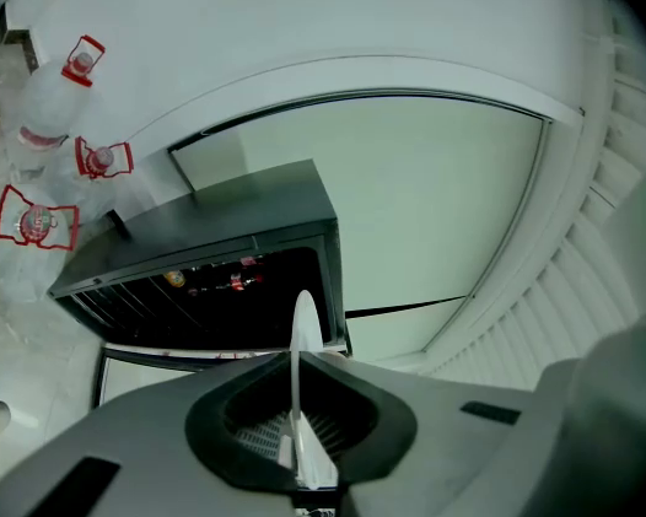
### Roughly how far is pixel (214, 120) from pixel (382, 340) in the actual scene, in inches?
107.4 inches

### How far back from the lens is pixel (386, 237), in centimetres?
115.3 centimetres

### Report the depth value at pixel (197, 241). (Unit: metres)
0.228 metres

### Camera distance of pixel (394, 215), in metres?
1.040 metres

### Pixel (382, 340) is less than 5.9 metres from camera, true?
yes

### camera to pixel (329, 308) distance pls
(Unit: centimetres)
34.5 centimetres

